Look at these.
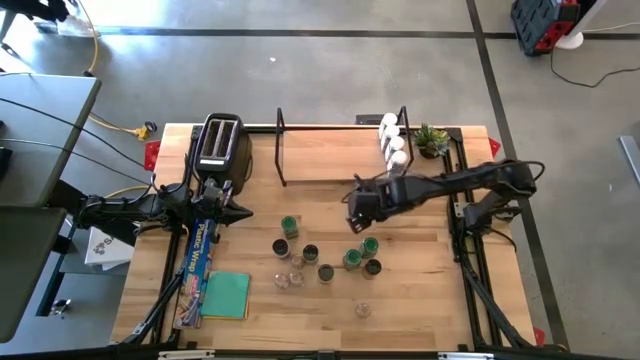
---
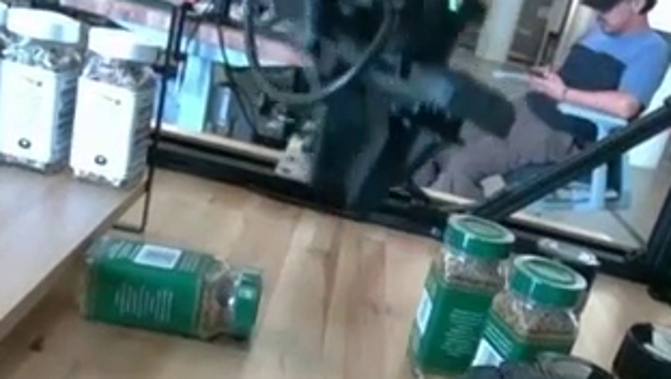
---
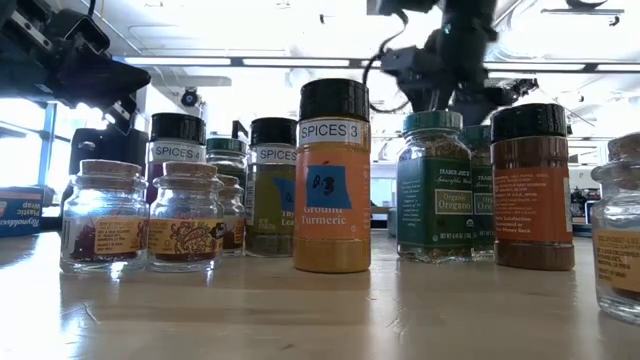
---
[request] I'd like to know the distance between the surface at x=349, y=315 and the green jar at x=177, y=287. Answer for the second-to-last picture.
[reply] approx. 139mm
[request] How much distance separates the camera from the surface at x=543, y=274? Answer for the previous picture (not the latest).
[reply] approx. 393mm
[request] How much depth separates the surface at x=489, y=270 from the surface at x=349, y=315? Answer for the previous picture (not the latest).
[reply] approx. 91mm
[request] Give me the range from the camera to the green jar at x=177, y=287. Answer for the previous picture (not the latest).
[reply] approx. 445mm
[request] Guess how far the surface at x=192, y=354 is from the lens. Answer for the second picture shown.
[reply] approx. 434mm
